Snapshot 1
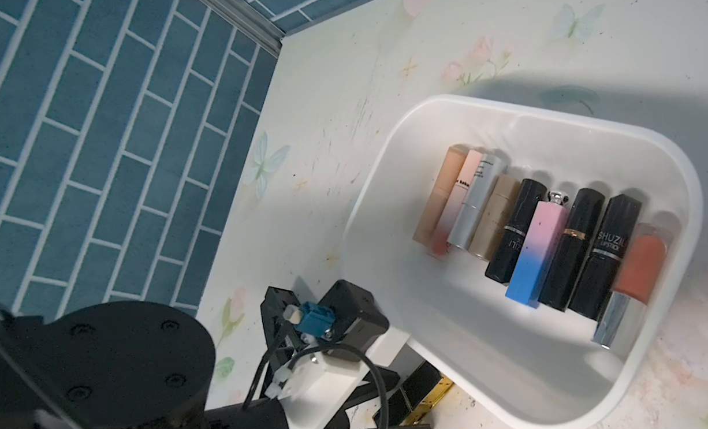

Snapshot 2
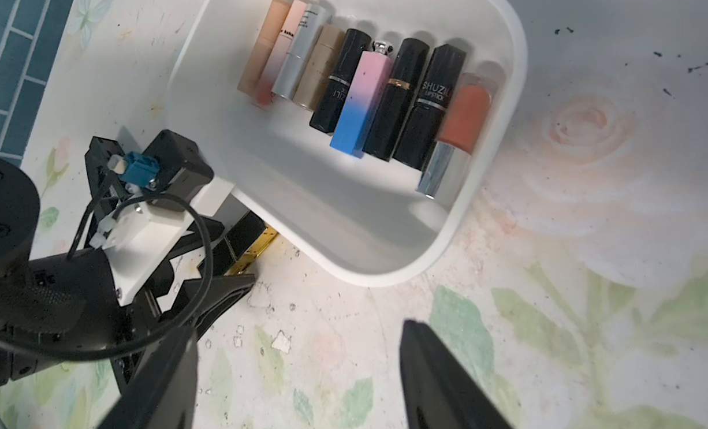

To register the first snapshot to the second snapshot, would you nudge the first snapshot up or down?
up
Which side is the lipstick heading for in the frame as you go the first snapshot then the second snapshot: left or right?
left
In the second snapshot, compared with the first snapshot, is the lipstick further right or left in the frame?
left
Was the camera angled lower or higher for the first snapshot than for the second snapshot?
higher
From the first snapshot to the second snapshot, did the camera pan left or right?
right
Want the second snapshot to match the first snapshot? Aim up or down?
up
